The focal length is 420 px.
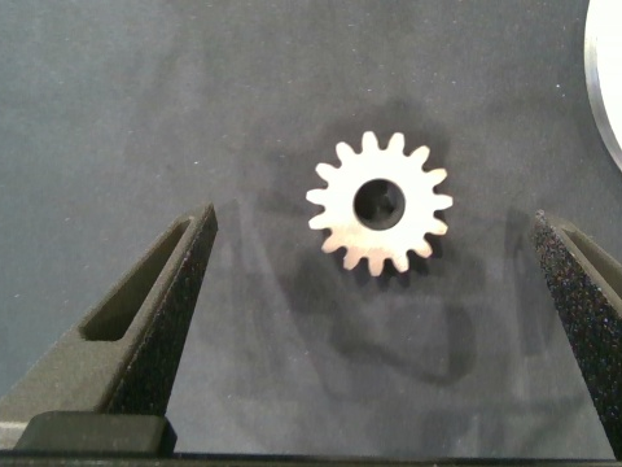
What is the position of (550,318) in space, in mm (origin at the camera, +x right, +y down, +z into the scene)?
(87, 31, 147)

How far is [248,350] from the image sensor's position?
0.16m

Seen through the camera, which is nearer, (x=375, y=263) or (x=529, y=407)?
(x=375, y=263)

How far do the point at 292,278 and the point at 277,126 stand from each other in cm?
5.3

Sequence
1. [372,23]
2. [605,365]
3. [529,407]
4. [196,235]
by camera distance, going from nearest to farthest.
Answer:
[605,365] → [196,235] → [372,23] → [529,407]

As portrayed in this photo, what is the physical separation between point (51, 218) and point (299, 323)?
0.10 m

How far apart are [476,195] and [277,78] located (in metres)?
0.08

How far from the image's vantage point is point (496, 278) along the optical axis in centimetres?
14.6

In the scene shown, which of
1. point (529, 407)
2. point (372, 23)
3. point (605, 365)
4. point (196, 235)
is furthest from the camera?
point (529, 407)

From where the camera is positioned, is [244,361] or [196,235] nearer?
[196,235]

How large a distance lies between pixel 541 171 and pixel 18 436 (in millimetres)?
151

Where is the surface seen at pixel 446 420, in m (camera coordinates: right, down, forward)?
(0.052, 0.072, 0.159)

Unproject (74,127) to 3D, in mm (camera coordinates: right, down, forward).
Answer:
(-81, -36, 149)

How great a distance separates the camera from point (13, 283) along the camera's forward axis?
0.531 ft

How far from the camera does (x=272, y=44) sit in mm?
138

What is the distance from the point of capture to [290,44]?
0.14 meters

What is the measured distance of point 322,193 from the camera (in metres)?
0.13

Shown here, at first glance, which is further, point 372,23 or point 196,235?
point 372,23

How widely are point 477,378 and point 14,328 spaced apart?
17.6 cm

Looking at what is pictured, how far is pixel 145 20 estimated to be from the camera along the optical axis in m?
0.14

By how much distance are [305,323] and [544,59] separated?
12.2 centimetres

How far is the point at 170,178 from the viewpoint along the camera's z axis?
149 millimetres

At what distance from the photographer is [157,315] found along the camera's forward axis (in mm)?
86
